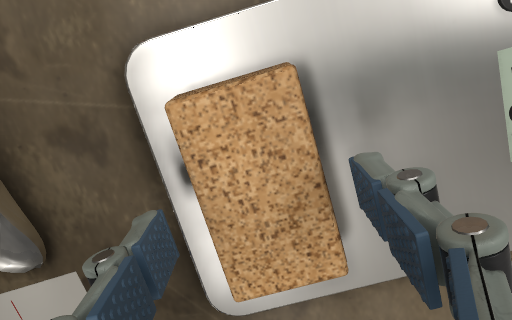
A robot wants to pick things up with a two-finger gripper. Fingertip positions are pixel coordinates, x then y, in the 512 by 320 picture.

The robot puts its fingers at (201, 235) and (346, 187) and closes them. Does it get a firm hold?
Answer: Yes

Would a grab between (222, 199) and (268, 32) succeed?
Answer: No

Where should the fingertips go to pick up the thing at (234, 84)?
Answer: [[186, 200], [340, 158]]

